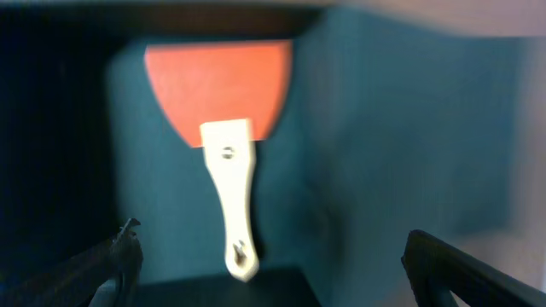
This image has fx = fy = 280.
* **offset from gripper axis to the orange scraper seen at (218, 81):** left by 0.04 m; up by 0.04 m
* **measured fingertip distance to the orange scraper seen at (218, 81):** 0.13 m
